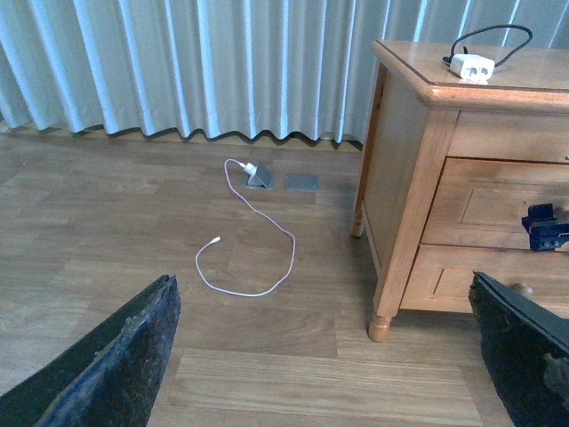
1. How much further along its pointing direction must the tool tip go to reach the level of the charger at pixel [471, 65] (metres)? A rough figure will do.
approx. 0.39 metres
2. How much do the fingers need to go left or right to get in line with the charger at pixel [471, 65] (metres)? A rough figure will do.
right: 0.22 metres
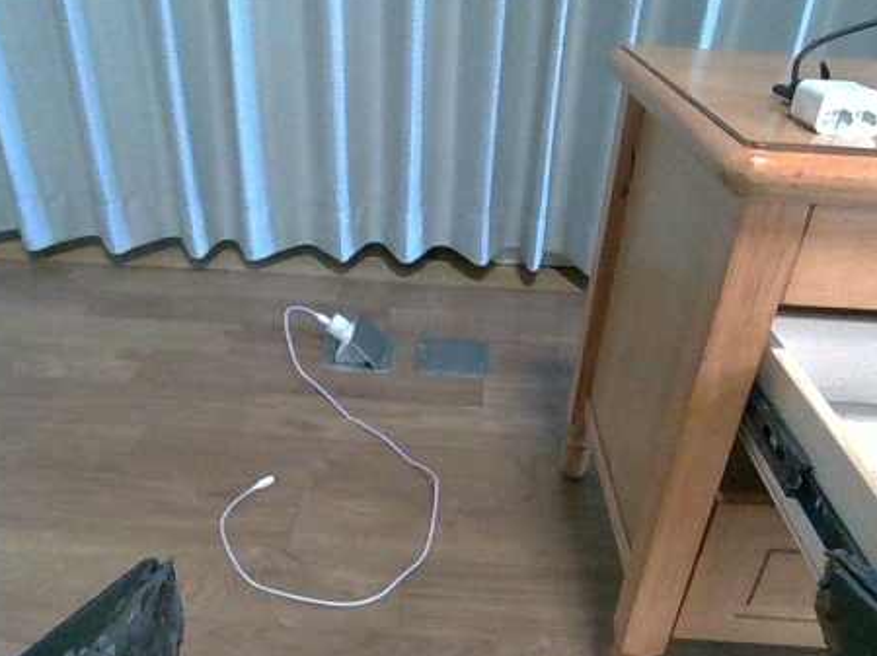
3. How much further along its pointing direction must the tool tip go to reach the level of the charger at pixel [840, 106] (metres)? A rough figure will do.
approx. 0.38 metres
4. How much do the fingers need to go left or right to get in line with the charger at pixel [840, 106] (metres)? A rough figure will do.
right: 0.23 metres
